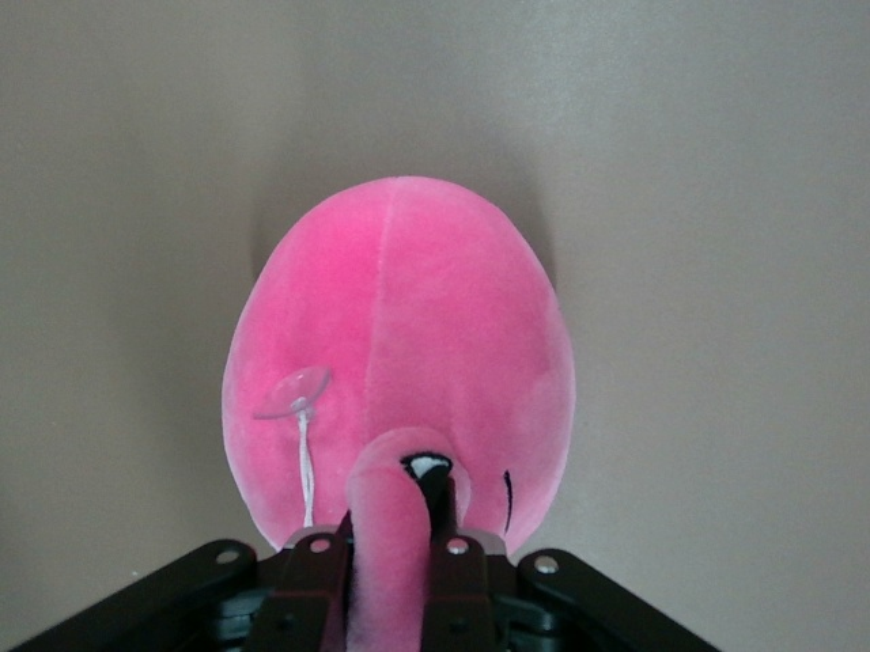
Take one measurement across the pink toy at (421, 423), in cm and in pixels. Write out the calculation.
Real size ≈ 13.4 cm
Edge pixels: (282, 241), (515, 546)
Size in pixels = sqrt((515 - 282)^2 + (546 - 241)^2) = 384 px
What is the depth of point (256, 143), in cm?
25.9
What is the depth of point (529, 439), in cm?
17.2
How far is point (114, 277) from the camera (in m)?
0.294
